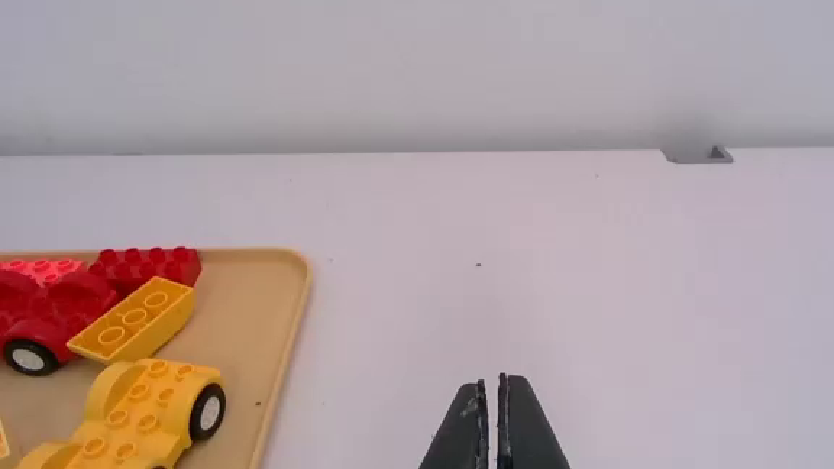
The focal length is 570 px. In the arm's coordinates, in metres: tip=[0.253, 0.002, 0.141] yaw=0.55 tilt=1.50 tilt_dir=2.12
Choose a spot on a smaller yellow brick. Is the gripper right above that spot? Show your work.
Smaller yellow brick: pixel (138, 317)
Spot straight below the gripper: below the image
Offset right in the image: about -0.200 m
Offset up in the image: about 0.191 m
Image right, in the arm's axes = (cos(yaw), sin(yaw)) = (cos(0.55), sin(0.55)) = (0.853, 0.523)
Image up, in the arm's axes = (-sin(yaw), cos(yaw)) = (-0.523, 0.853)
Move = offset right * image right + offset up * image up = -0.200 * (0.853, 0.523) + 0.191 * (-0.523, 0.853) = (-0.270, 0.058) m
Target = tip + move = (0.253, 0.002) + (-0.270, 0.058) = (-0.017, 0.060) m
Distance to move = sqrt((-0.270)^2 + 0.058^2) = 0.276 m
Lined up (within 0.02 m)? 0.276 >= 0.02, so no
